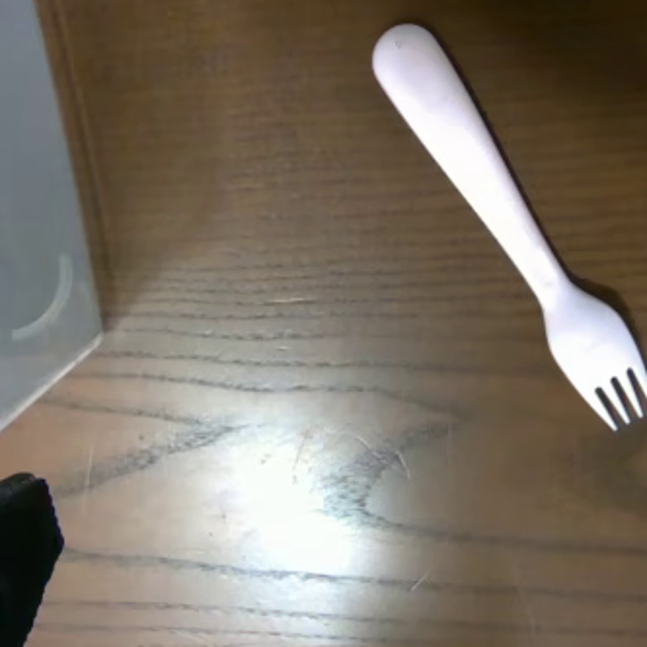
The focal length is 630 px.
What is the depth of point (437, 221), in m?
0.218
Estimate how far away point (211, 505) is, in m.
0.249
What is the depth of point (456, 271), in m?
0.222
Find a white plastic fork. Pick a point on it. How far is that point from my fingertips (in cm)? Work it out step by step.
Where the fingertips would meet: at (347, 535), depth ≈ 9.5 cm
White plastic fork: at (595, 347), depth ≈ 21.6 cm
Forward = object depth − fingertip depth = 21.6 − 9.5 = 12.1 cm
Right of the fingertips ≈ 8.4 cm
Down from the fingertips ≈ -2.0 cm
Total distance = √(forward² + right² + down²) = √(12.1² + 8.4² + (-2.0)²) = 14.9 cm
